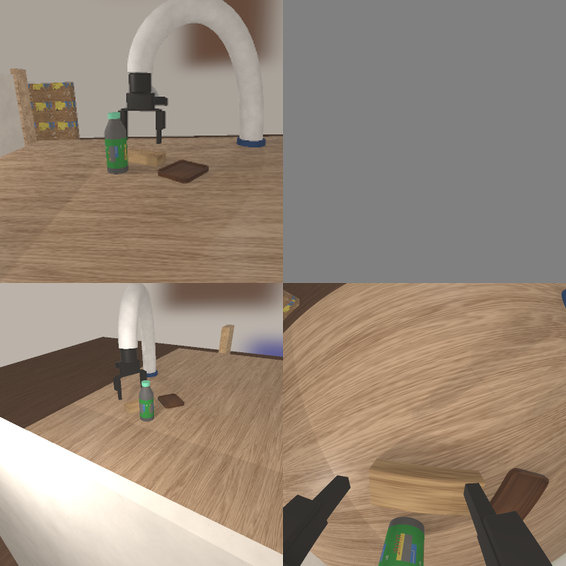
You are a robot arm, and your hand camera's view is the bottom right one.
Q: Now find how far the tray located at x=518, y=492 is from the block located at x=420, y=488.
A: 146 mm
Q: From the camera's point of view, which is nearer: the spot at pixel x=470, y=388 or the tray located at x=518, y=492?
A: the spot at pixel x=470, y=388
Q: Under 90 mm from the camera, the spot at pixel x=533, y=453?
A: no
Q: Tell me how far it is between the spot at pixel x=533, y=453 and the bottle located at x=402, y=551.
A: 204 mm
